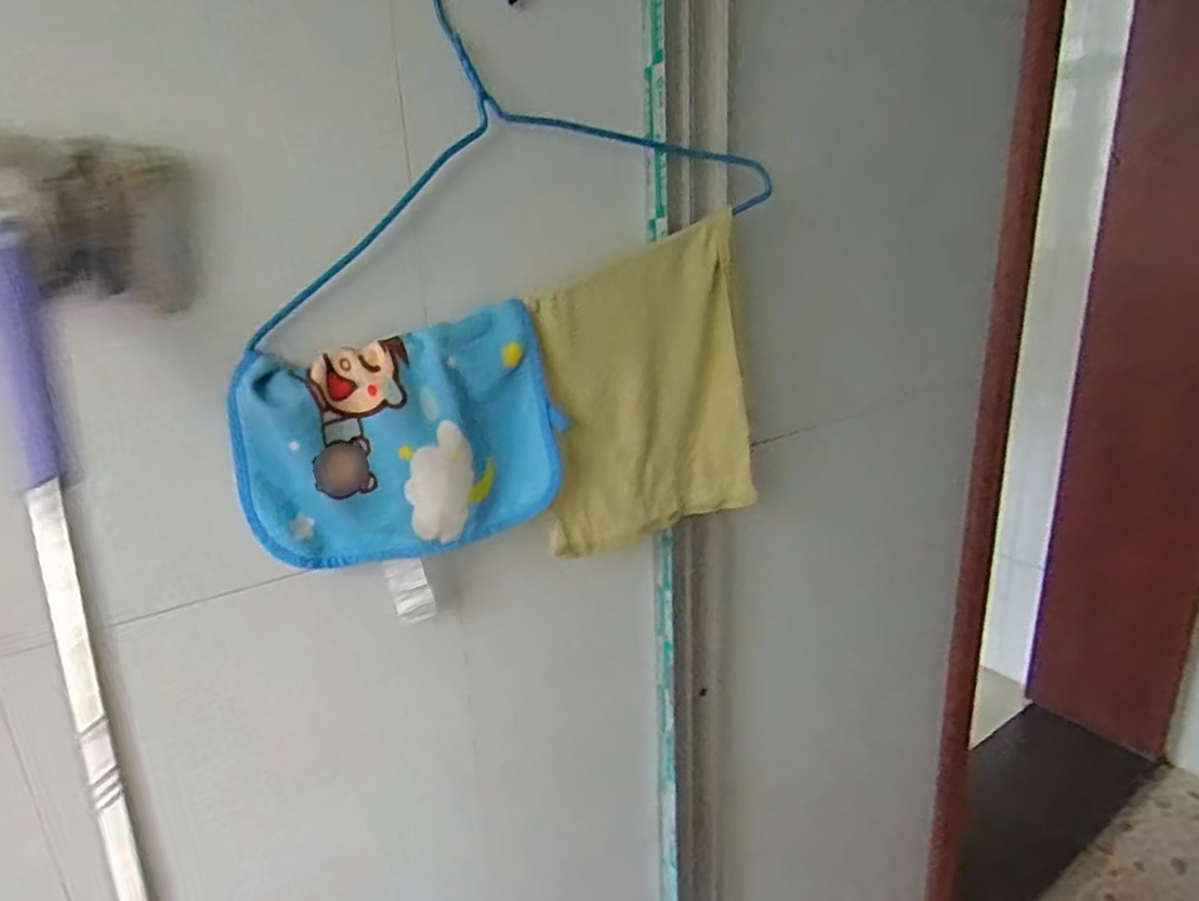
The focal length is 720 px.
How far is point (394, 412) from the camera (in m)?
0.50
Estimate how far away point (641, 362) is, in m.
0.61
